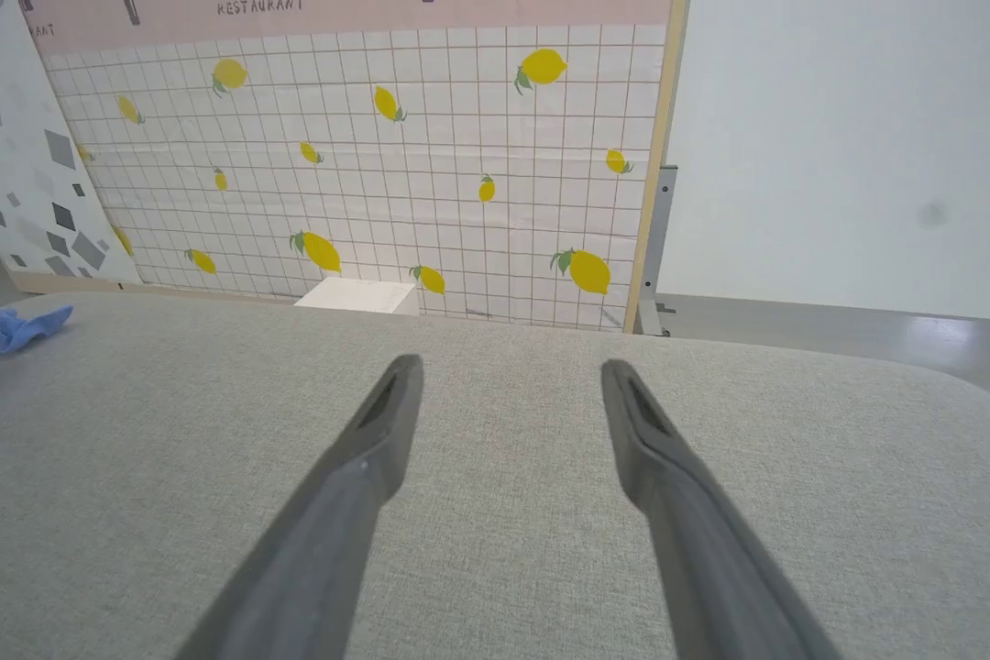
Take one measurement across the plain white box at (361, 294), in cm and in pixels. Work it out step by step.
True size ≈ 24.1 cm
Endpoints: (310, 290), (418, 300)
Apparent size = √((418 - 310)² + (300 - 290)²) = 108 px
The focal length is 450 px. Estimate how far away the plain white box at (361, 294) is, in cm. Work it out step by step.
Distance = focal length × true size / apparent size = 450 × 24.1 / 108 = 100.4 cm
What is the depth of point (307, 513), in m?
0.07
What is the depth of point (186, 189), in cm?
100.1
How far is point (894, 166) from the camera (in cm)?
84.7
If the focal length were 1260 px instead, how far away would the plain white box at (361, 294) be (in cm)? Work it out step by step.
Distance = focal length × true size / apparent size = 1260 × 24.1 / 108 = 281.2 cm
